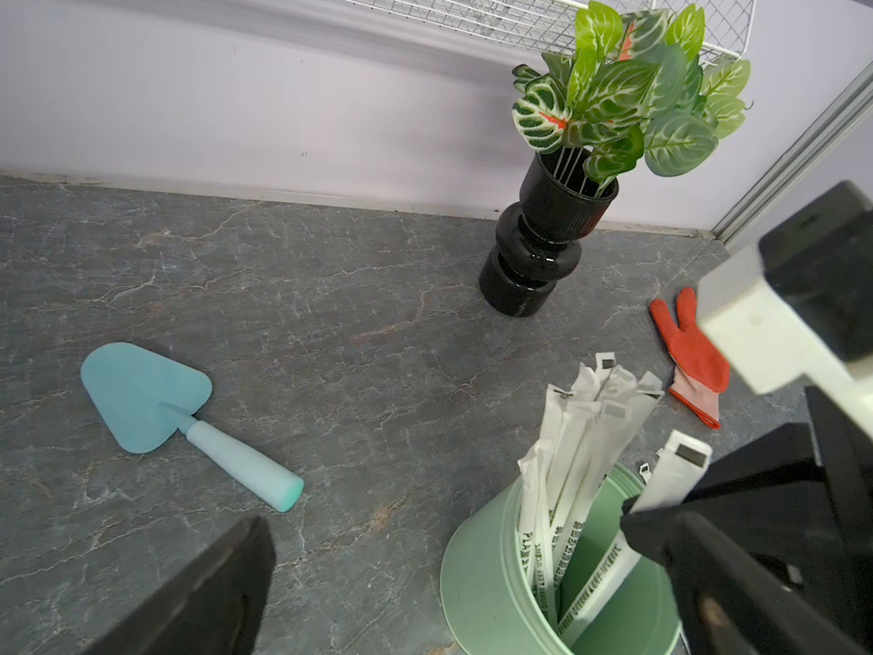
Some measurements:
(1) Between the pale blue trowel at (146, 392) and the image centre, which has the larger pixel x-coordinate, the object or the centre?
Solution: the centre
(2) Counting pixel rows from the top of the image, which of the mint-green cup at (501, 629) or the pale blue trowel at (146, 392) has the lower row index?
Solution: the pale blue trowel
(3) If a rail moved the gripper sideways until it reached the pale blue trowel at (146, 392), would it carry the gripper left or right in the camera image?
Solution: left
